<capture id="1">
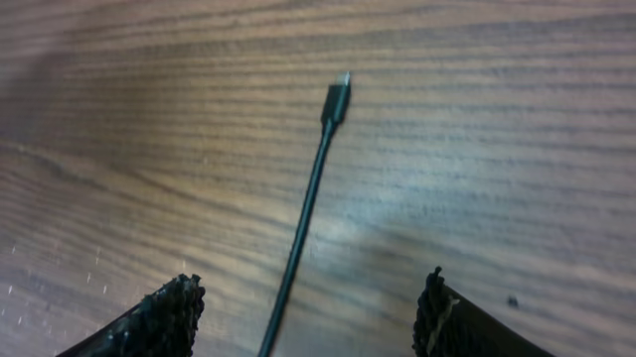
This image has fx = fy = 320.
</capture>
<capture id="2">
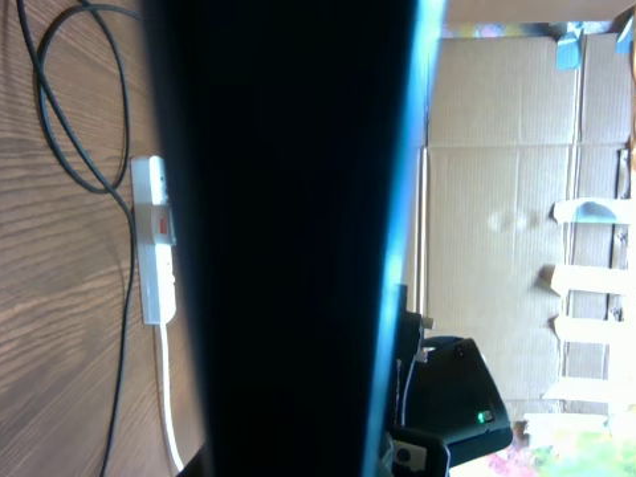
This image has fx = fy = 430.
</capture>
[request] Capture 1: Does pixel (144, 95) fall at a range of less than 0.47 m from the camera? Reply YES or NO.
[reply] YES
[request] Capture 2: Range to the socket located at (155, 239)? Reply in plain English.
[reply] About 0.487 m.
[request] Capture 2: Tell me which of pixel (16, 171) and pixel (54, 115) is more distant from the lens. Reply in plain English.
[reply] Pixel (54, 115) is further.
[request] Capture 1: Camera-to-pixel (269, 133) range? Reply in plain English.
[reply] 0.173 m, roughly.
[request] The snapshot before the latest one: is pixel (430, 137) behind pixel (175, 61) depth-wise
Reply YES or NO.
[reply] NO
